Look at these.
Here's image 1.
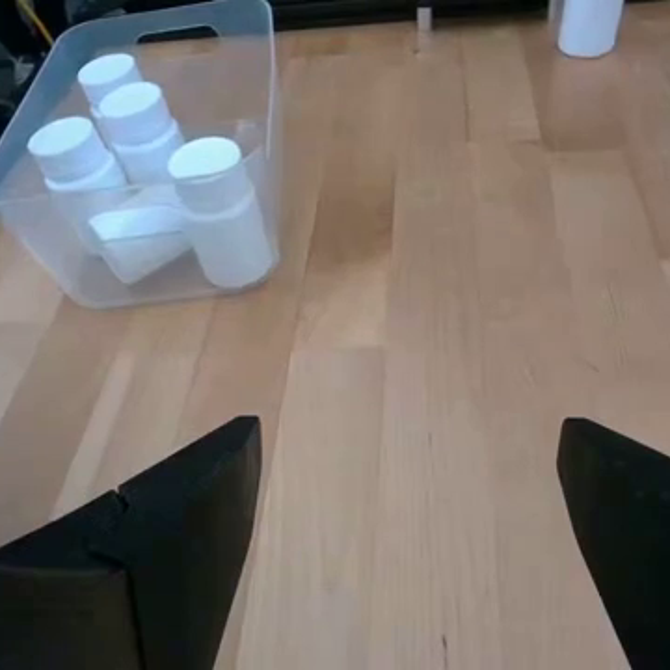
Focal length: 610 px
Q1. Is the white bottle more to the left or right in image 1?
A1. left

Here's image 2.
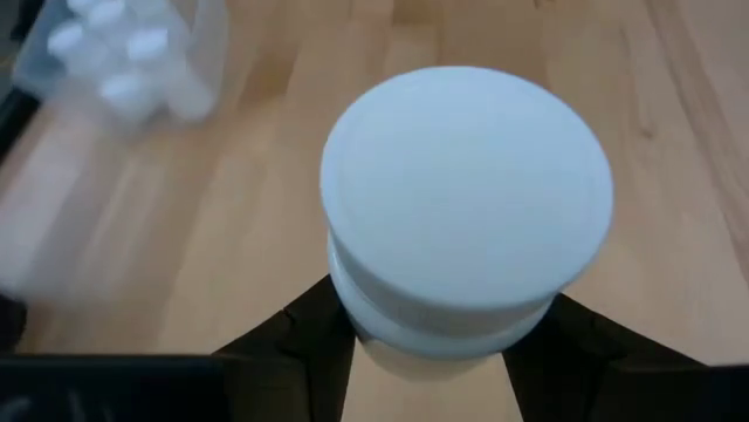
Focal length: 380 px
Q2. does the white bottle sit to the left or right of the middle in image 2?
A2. left

